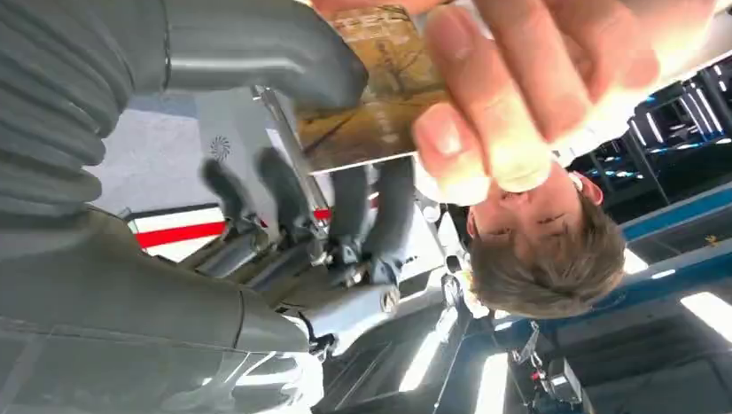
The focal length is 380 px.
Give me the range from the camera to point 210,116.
1.45 m from the camera.
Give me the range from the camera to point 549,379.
1.88 m from the camera.
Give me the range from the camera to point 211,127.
1.45 m from the camera.
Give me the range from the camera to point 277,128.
1.96 m from the camera.
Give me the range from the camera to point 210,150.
1.44 m from the camera.
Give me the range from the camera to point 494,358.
3.07 m from the camera.
